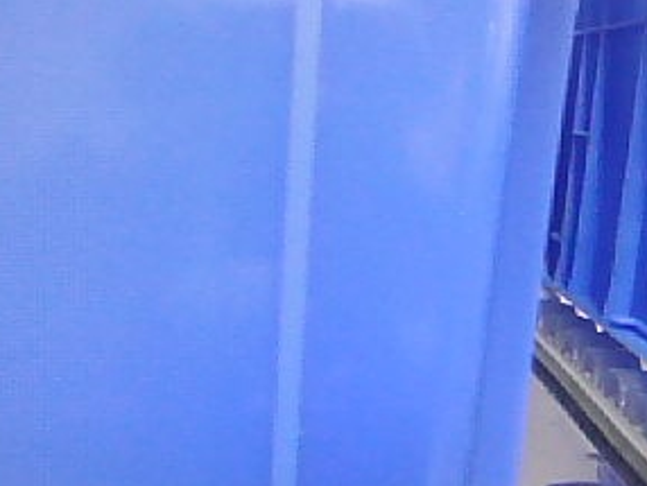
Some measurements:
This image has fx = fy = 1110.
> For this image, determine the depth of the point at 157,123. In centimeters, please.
16.2 cm
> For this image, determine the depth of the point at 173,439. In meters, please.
0.191 m
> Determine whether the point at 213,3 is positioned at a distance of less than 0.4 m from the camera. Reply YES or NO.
YES
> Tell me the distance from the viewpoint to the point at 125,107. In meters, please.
0.161 m
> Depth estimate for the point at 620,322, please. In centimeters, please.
47.1 cm
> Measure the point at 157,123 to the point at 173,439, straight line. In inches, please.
2.3 in
